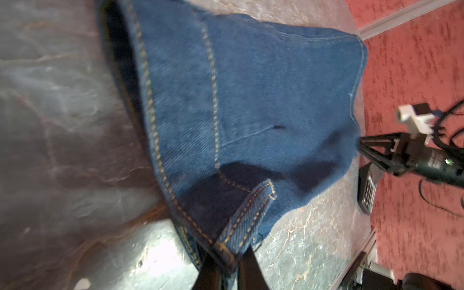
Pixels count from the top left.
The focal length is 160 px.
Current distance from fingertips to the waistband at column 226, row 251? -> 22 millimeters.
